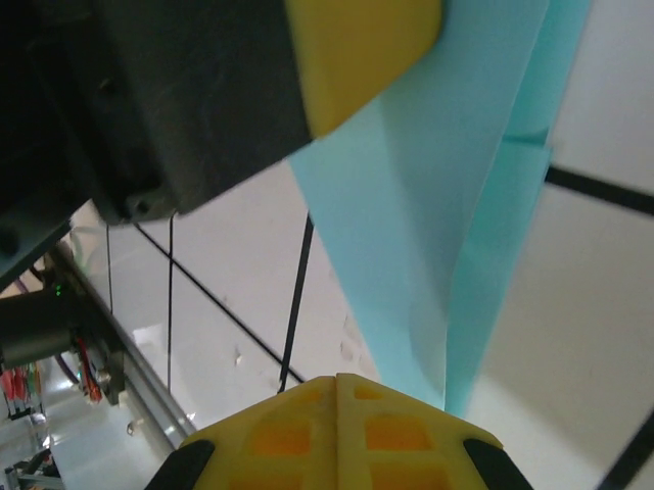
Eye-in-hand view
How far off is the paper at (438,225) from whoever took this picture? Depth: 4.0 in.
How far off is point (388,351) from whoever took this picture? Depth: 4.8 in.
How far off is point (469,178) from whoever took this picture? Depth: 3.7 in.
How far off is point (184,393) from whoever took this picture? Depth: 9.6 in.
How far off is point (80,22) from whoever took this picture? Depth: 2.7 in.
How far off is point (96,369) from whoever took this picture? Depth: 13.8 in.
